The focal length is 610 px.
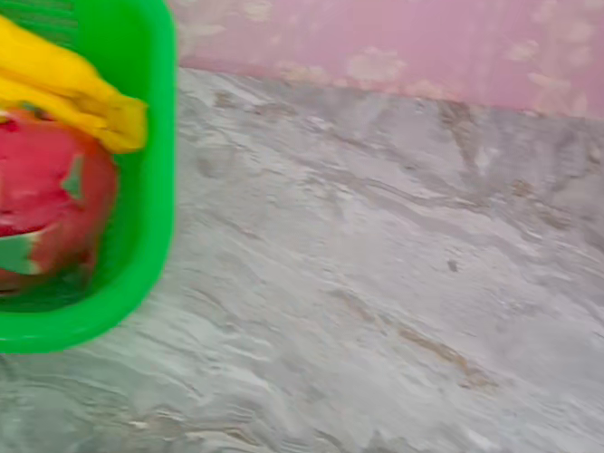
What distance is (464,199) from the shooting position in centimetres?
51.3

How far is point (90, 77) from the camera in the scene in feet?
1.19

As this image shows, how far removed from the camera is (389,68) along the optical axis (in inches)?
21.13

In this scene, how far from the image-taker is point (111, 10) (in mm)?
396

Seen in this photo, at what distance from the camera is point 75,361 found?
347 mm

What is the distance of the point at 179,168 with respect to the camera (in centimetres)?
44.2

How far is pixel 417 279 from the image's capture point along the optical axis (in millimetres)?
455

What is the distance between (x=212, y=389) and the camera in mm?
365

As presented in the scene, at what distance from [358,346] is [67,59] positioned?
0.841 ft

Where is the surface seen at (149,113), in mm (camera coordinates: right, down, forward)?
(-88, -61, 339)

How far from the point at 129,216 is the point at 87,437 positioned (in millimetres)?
115

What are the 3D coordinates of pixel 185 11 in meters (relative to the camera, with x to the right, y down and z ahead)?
(-0.093, -0.159, 0.462)

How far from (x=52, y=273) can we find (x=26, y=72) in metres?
0.13

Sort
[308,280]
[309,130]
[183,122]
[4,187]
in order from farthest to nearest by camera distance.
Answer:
[309,130] > [183,122] > [308,280] > [4,187]

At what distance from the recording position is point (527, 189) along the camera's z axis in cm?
54.0

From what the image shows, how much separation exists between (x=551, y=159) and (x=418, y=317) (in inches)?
8.84

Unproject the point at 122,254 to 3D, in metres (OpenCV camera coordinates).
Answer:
(-0.098, 0.013, 0.320)

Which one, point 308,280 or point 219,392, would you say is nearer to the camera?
point 219,392

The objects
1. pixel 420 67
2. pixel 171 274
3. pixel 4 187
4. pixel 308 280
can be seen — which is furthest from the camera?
pixel 420 67

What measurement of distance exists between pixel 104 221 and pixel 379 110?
0.933 ft

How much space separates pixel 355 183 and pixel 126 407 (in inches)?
9.35

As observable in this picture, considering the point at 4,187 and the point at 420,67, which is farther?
the point at 420,67

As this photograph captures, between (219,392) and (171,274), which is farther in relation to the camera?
(171,274)
